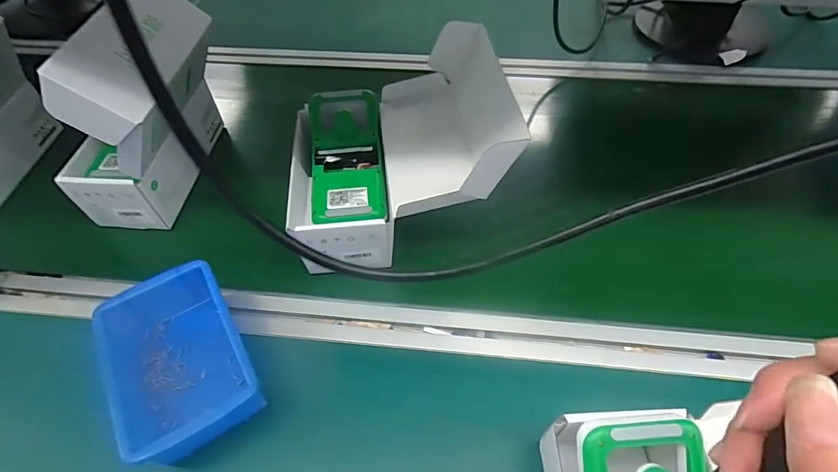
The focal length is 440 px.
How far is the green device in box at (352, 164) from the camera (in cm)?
45.1
